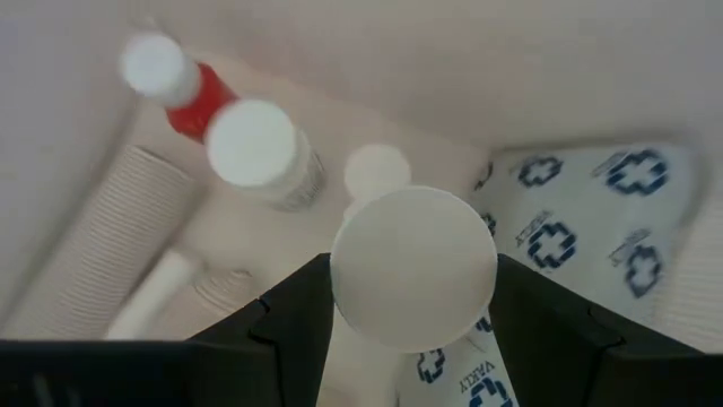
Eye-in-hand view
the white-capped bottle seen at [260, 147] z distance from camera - 16.9 cm
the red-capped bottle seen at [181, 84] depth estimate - 16.7 cm
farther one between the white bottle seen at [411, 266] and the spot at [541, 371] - the white bottle seen at [411, 266]
